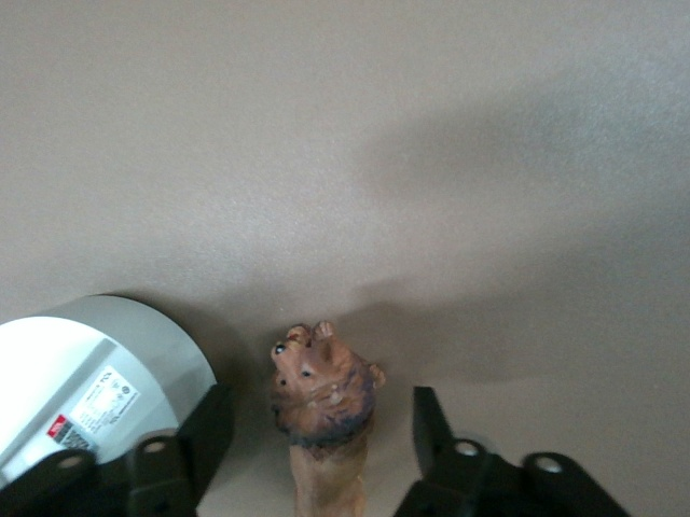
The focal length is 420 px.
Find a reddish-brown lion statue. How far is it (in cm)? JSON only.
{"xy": [323, 392], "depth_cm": 12.5}
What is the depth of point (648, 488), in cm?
18.6
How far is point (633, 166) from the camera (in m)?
0.17
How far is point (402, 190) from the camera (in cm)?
18.0
